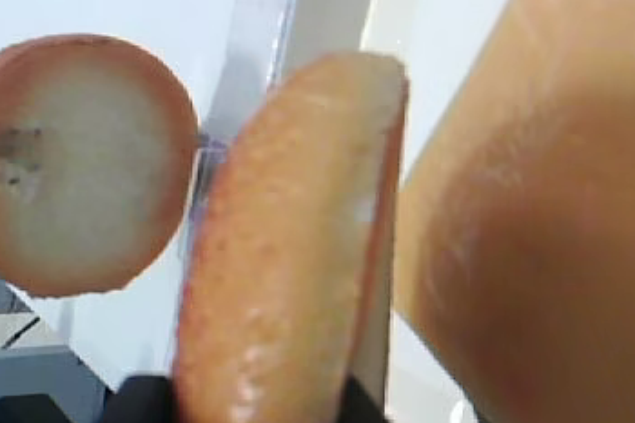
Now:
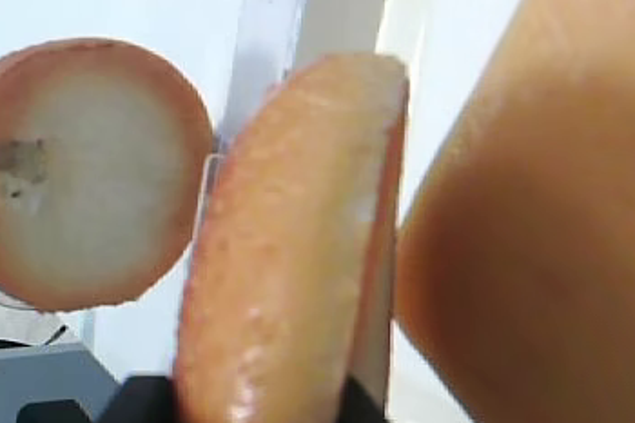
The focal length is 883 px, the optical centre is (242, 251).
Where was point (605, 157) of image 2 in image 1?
[579, 144]
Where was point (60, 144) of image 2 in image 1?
[56, 134]
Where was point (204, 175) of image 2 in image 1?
[193, 169]
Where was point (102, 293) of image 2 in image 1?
[91, 280]
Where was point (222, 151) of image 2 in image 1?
[212, 147]
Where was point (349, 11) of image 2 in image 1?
[334, 16]
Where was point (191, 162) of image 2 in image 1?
[179, 155]
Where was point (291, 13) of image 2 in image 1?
[278, 17]
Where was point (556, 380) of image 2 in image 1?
[533, 342]
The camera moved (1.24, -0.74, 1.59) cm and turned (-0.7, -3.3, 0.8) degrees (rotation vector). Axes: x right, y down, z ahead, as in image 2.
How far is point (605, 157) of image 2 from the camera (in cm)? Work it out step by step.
Match in image 1: (579, 144)
Lens distortion: small
With the camera's turn undone = (579, 144) rotated by (0.7, 3.3, -0.8) degrees = (638, 125)
Shift in x = 638 - 605 = 33 px
Pixels from centre = 638 - 242 = 396 px
Depth = (focal length * move right - pixels from centre * move ahead) / shift = (883 * 1.24 - 396 * 1.59) / 33 = (1094.92 - 629.64) / 33 = 465.28 / 33 = 14.1 cm
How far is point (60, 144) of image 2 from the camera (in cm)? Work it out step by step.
Match in image 1: (56, 134)
Lens distortion: small
With the camera's turn undone = (56, 134) rotated by (0.7, 3.3, -0.8) degrees = (107, 127)
Shift in x = 107 - 60 = 47 px
Pixels from centre = 107 - 242 = -135 px
Depth = (focal length * move right - pixels from centre * move ahead) / shift = (883 * 1.24 - (-135) * 1.59) / 47 = (1094.92 - (-214.65)) / 47 = 1309.57 / 47 = 27.9 cm
